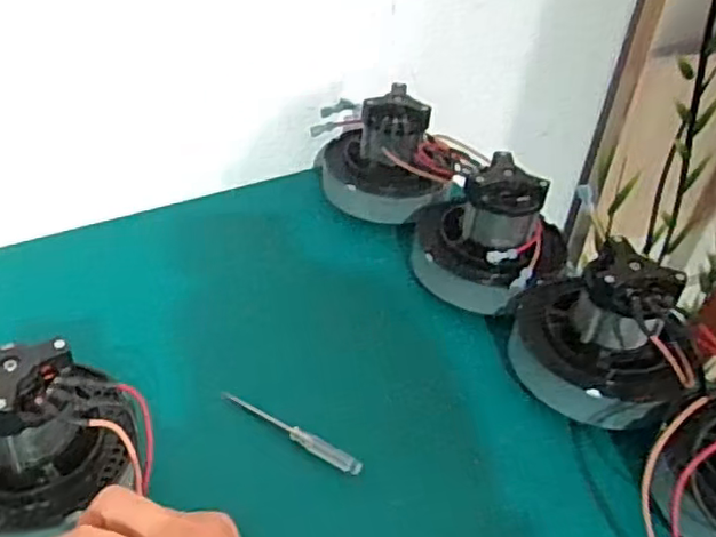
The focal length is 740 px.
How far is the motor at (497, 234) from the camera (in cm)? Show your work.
Edges: (417, 282), (547, 180)
Real size ≈ 14.0 cm
Apparent size = √((547 − 417)² + (282 − 180)²) = 165 px
Depth = focal length × real size / apparent size = 740 × 14.0 / 165 = 62.8 cm
